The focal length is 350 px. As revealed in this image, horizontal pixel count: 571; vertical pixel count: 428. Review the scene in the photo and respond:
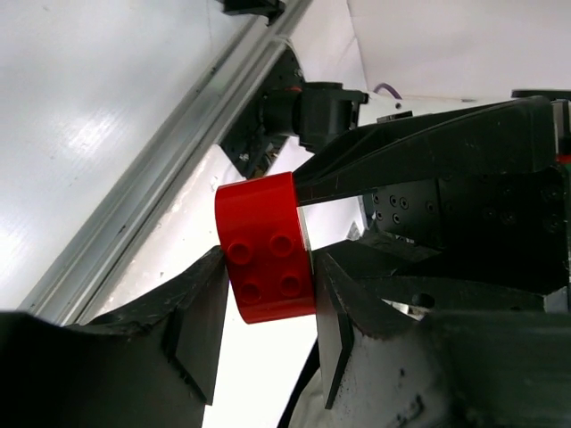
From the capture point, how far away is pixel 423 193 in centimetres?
16.0

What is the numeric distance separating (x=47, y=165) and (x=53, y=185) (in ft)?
0.06

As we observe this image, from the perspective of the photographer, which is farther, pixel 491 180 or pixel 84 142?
pixel 84 142

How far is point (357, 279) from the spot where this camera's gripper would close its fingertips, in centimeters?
3.8

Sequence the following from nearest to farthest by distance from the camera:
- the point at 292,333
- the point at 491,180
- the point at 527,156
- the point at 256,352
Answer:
the point at 527,156, the point at 491,180, the point at 256,352, the point at 292,333

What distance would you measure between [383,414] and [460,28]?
68.2 centimetres

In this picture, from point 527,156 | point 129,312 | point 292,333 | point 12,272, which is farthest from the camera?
point 292,333

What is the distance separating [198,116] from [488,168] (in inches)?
15.02

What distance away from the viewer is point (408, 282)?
0.461 ft

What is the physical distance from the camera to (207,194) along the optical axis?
45.6 centimetres

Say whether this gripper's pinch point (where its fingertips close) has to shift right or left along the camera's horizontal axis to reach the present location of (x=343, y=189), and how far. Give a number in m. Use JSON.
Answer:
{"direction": "right", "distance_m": 0.029}

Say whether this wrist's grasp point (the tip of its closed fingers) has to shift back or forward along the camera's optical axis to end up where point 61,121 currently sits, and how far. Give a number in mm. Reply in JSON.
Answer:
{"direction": "forward", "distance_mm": 149}

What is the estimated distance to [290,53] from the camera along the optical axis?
1.709 feet

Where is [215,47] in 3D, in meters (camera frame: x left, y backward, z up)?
(0.084, -0.419, 0.204)

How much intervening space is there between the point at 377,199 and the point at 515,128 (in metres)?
0.10

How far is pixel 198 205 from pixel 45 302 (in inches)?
7.57

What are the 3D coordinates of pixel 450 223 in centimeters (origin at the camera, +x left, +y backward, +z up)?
(-7.1, -15.1, -0.3)

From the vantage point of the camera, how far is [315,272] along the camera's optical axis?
139 mm

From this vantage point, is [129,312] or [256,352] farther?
[256,352]

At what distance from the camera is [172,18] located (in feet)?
1.19

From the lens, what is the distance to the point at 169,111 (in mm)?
386

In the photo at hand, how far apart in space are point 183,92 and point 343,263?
0.32 m

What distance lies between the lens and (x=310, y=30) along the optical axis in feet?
1.82

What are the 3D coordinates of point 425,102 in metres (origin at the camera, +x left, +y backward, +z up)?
(-0.293, -0.730, 0.241)

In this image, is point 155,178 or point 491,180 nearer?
point 491,180

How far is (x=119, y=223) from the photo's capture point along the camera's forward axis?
1.224ft

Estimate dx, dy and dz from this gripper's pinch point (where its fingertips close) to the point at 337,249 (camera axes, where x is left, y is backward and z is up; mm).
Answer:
(-32, -29, 0)
